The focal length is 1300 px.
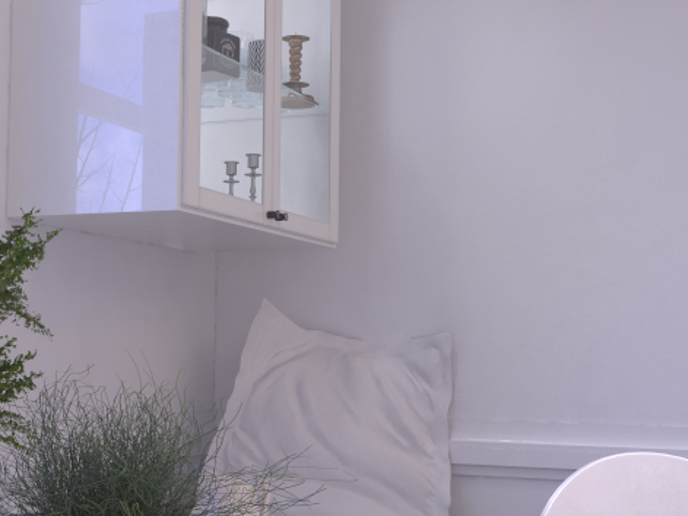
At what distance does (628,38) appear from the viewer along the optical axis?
3.08 meters

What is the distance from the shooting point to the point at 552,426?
3.06m

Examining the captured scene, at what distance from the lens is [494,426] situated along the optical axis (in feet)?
10.2

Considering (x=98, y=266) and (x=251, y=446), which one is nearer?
(x=98, y=266)

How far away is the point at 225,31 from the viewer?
2589mm

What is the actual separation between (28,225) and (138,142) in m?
0.97

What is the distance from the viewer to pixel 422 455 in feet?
10.2

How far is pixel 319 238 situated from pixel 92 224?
60 cm

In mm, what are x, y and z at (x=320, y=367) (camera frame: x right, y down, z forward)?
(-58, 268, 3166)

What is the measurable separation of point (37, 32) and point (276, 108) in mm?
552

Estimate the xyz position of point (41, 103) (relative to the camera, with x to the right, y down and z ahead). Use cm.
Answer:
(-60, -31, 252)

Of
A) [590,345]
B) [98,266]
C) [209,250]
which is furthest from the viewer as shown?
[209,250]

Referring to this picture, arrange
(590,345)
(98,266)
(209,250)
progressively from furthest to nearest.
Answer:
(209,250), (590,345), (98,266)

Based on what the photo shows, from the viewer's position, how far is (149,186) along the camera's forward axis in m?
2.42

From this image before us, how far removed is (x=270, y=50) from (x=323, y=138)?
344 mm

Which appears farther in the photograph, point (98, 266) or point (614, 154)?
point (614, 154)

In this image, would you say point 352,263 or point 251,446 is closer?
point 251,446

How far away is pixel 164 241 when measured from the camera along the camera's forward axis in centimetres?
303

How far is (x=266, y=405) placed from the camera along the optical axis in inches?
122

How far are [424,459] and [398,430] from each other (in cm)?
9

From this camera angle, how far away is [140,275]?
3.04m

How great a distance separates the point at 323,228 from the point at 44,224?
2.29 ft

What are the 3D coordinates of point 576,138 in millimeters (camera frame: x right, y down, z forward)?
(544, -281, 3104)
